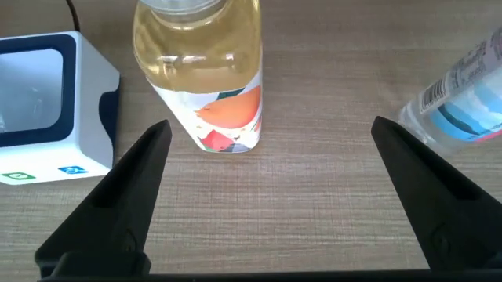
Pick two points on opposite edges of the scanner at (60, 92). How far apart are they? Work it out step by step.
Actual size ≈ 12.1 cm
Edges: (60, 32), (60, 180)
Size in pixels = 180 - 32 = 148 px
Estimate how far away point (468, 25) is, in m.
0.266
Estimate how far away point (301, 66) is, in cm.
25.5
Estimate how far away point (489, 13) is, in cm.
27.0
